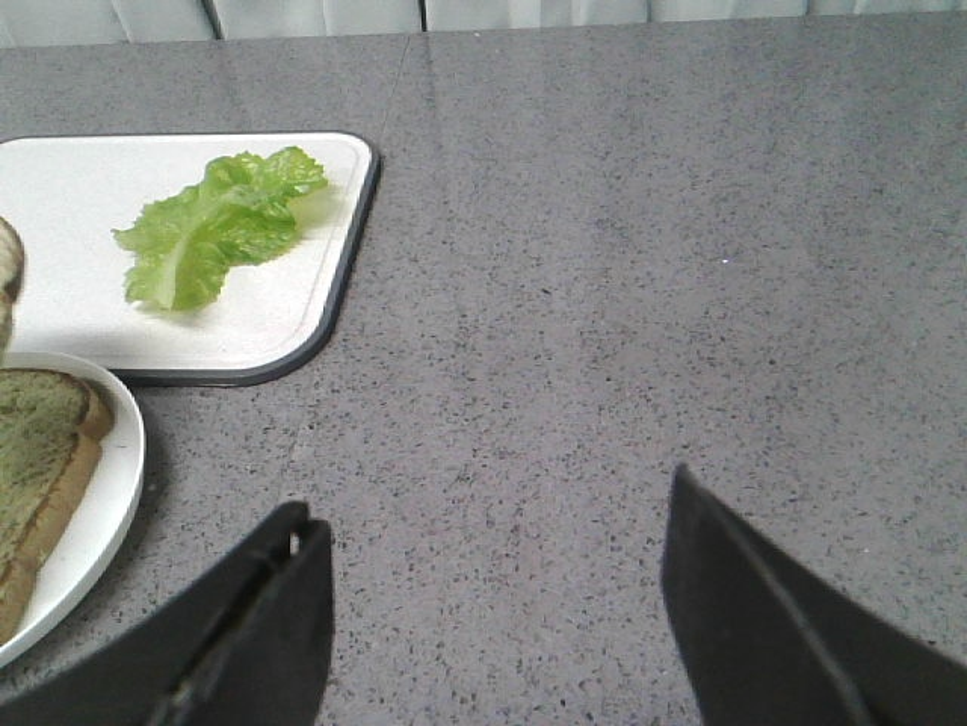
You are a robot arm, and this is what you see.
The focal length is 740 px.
Would a gripper nudging the lettuce straight to the image's vertical midline push it left or right? Answer: Right
If the gripper moves right in the camera's view, relative to the lettuce is it heading toward it or away from it? Answer: Away from it
